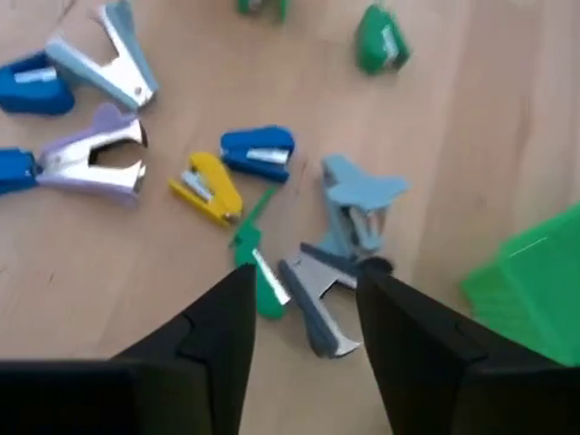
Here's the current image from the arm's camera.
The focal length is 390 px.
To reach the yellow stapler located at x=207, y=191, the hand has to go left.
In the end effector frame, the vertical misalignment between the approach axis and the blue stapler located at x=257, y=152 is 15 mm up.
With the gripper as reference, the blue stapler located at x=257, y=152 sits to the left.
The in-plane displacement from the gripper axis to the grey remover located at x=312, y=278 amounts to 7 mm right and 39 mm down.
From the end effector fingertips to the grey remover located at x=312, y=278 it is 82 mm.
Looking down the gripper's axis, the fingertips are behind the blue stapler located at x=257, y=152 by 108 mm.
